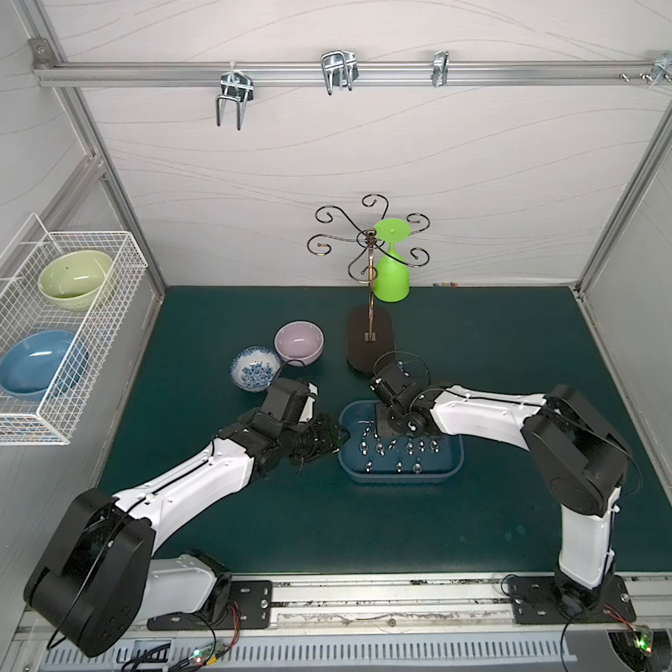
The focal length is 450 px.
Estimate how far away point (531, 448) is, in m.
0.521
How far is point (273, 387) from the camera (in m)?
0.683
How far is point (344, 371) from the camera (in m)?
1.100
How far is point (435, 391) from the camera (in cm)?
71.1
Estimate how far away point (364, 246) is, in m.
0.869
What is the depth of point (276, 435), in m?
0.676
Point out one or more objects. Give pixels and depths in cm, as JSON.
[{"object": "pink ceramic bowl", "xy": [297, 343], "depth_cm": 107.0}, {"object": "copper cup tree stand", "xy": [372, 327], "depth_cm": 107.8}, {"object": "blue plastic storage box", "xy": [368, 454], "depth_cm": 91.2}, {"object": "green plastic goblet", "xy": [391, 274], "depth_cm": 94.7}, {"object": "blue floral ceramic bowl", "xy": [256, 368], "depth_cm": 105.3}, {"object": "aluminium base rail", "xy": [621, 604], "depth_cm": 75.1}]
